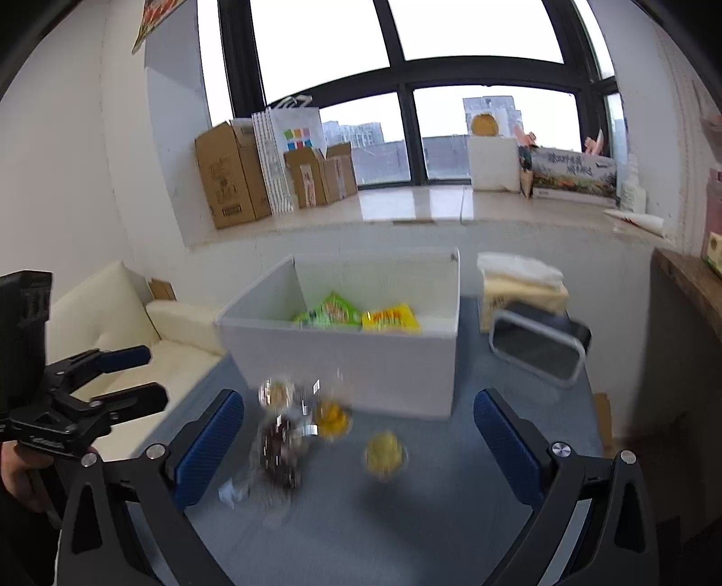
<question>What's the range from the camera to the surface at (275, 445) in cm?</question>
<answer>26.6 centimetres.</answer>
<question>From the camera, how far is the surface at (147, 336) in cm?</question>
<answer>106.9 centimetres.</answer>
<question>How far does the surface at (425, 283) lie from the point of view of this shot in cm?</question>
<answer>41.9 centimetres.</answer>
